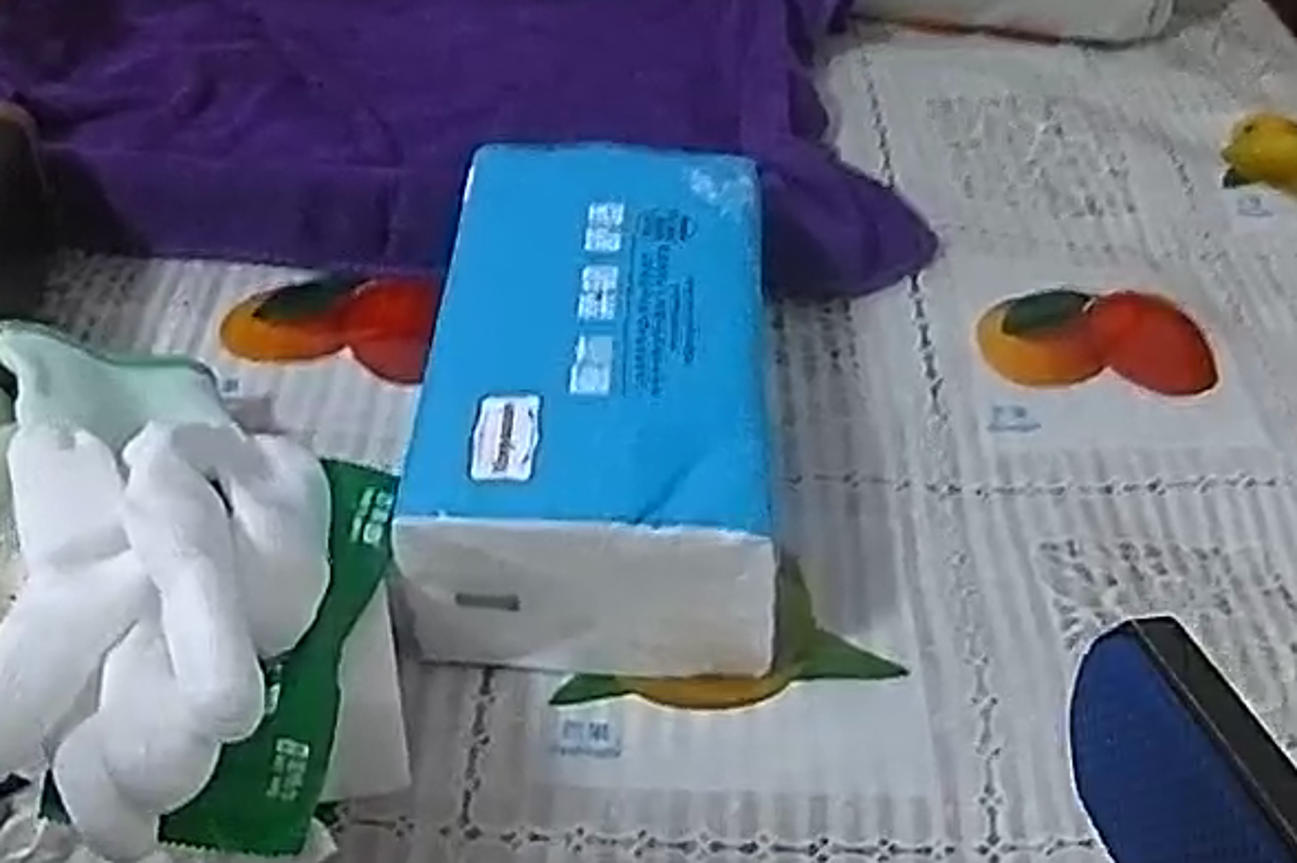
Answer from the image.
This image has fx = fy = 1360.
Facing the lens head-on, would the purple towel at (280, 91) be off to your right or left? right
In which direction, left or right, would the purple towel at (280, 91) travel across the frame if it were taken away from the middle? left
